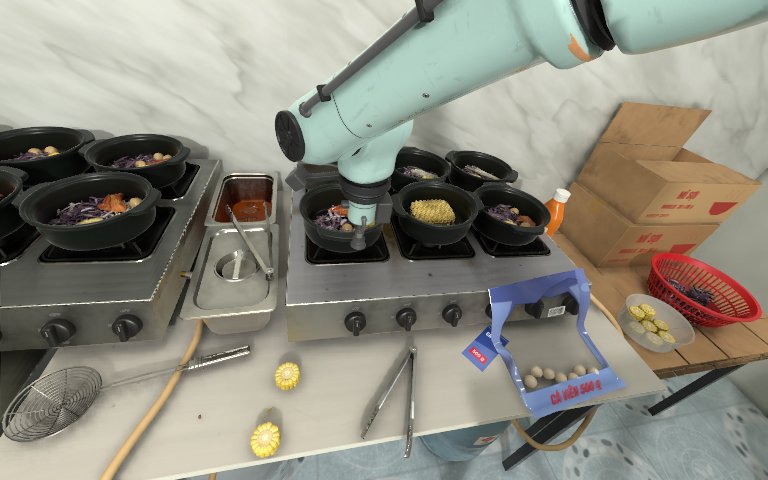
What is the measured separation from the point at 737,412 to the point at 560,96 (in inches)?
71.17

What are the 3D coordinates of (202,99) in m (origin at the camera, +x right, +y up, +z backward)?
(-0.501, 0.388, -0.848)

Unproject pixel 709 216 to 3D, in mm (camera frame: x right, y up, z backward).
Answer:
(1167, 84, -1101)

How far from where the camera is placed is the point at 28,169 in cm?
65.1

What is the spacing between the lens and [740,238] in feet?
5.191

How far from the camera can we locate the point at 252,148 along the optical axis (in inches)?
37.80

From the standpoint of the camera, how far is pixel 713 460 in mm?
1317

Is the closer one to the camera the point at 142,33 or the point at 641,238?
the point at 142,33

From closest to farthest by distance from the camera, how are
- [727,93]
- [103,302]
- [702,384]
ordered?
[103,302] → [727,93] → [702,384]

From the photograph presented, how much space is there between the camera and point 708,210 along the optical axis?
1.076 m

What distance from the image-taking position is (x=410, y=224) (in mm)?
689

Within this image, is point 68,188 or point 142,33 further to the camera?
point 142,33

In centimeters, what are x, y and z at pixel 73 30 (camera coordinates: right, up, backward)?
(-71.7, 48.4, -70.9)

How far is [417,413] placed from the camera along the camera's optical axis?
1.847ft

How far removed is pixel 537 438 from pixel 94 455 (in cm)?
113.4

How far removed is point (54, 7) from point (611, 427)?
230.8 cm

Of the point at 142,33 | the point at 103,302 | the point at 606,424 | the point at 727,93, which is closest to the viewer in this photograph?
the point at 103,302

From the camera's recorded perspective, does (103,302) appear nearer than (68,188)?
Yes

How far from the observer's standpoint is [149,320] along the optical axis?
1.801ft

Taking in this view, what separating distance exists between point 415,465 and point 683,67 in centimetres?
171.5

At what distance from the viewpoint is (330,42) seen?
32.20 inches

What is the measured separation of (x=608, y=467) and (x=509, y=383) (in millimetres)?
1091

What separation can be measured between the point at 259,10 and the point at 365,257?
2.149 ft
